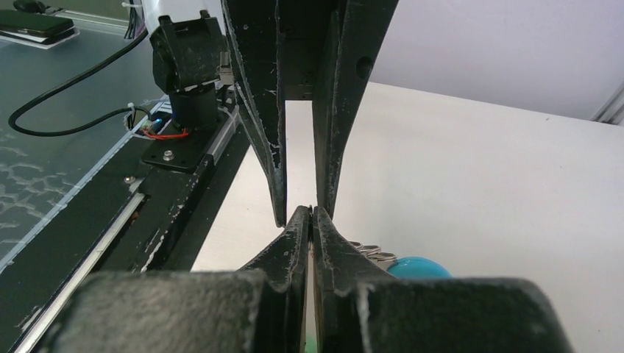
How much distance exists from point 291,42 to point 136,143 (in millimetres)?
353

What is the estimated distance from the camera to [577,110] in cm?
67.5

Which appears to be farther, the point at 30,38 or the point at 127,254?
the point at 30,38

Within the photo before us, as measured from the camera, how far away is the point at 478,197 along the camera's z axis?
0.428m

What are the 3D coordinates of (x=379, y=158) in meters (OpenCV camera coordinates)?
(0.094, -0.027, 0.464)

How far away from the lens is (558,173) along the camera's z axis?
48.6cm

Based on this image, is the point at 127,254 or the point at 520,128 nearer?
the point at 127,254

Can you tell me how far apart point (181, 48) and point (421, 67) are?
491 mm

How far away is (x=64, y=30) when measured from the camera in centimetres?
61.5

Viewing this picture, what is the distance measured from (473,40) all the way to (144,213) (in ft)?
2.100

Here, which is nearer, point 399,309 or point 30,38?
point 399,309

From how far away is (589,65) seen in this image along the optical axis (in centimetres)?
61.2

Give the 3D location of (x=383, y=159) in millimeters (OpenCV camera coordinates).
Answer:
(99, -25, 461)

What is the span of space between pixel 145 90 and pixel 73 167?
187 mm

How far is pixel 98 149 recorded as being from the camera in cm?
40.7

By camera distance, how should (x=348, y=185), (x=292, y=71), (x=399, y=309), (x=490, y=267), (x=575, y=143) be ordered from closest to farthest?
(x=399, y=309)
(x=292, y=71)
(x=490, y=267)
(x=348, y=185)
(x=575, y=143)

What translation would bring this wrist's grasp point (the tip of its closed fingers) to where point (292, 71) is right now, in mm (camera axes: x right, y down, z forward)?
(-10, -74, 20)

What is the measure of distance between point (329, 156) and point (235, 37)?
6.4cm

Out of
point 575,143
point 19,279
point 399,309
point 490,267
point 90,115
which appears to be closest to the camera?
point 399,309

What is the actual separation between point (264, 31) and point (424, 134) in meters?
0.447

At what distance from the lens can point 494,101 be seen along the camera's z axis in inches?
27.13

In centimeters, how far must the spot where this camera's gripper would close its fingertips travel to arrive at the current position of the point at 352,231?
22.5

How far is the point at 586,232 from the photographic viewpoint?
15.89 inches

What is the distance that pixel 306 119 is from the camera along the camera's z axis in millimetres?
513

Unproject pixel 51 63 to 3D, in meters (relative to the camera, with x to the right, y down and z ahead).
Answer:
(-0.462, -0.199, 0.548)

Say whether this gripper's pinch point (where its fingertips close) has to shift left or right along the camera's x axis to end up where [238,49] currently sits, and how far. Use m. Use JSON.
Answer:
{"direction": "left", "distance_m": 0.028}

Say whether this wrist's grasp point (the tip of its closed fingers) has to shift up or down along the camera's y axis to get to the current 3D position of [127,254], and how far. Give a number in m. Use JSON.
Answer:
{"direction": "down", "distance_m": 0.059}
